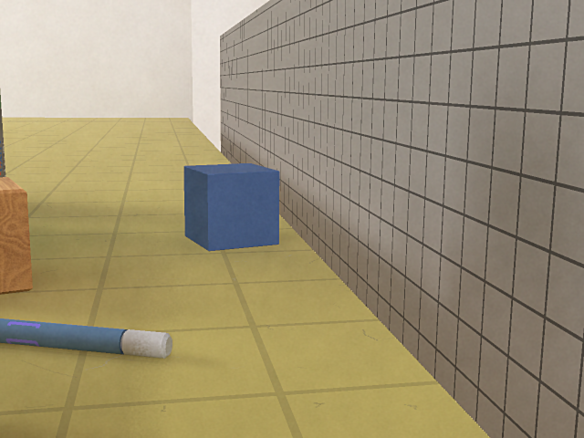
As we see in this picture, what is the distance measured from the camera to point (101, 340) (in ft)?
0.729

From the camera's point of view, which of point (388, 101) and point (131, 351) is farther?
point (388, 101)

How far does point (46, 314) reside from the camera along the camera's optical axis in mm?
263

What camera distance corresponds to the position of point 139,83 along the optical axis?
1723 mm

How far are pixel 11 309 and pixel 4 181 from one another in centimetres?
6.5

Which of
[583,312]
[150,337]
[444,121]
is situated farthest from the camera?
[444,121]

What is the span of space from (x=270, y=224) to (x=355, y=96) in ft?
0.774

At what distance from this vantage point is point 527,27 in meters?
0.310

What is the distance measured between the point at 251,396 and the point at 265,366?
0.021m

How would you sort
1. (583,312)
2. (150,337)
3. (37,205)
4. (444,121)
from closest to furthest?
(150,337)
(583,312)
(444,121)
(37,205)

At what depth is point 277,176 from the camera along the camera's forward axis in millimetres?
373

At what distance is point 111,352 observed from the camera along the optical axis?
0.732 ft

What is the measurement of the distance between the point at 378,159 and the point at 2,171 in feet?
0.841

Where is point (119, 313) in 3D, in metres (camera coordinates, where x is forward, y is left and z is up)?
(0.265, 0.064, -0.035)

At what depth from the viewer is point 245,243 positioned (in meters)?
0.372

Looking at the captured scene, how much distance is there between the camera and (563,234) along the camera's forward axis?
0.939 ft

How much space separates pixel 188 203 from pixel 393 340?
0.181 meters

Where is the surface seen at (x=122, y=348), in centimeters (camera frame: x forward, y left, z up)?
(22.1, 5.2, -4.0)

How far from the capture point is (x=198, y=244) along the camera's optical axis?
0.377m

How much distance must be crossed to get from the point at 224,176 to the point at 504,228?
13.8 cm

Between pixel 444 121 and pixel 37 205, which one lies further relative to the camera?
pixel 37 205

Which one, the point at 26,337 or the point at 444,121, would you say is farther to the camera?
the point at 444,121

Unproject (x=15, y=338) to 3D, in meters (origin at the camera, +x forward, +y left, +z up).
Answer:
(0.228, 0.088, -0.038)
